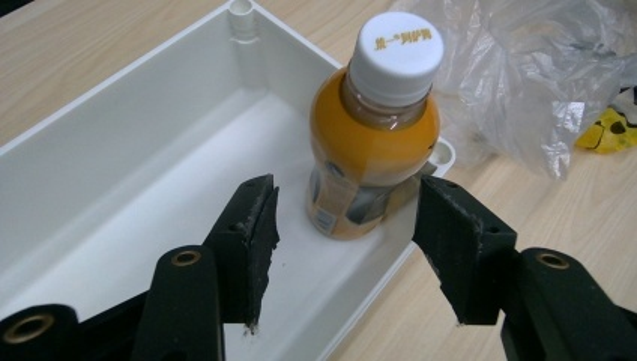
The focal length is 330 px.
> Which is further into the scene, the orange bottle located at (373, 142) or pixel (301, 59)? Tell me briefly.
Pixel (301, 59), it's more distant.
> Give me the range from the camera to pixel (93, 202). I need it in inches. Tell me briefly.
Somewhere near 9.8in.
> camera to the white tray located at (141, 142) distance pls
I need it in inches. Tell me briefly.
The white tray located at (141, 142) sits about 9.9in away.
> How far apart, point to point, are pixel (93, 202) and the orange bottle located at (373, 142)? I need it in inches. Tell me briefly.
Around 9.1in, point to point.
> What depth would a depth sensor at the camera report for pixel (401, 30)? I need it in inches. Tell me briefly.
Roughly 4.3in from the viewpoint.
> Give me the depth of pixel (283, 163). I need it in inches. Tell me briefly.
10.7in.
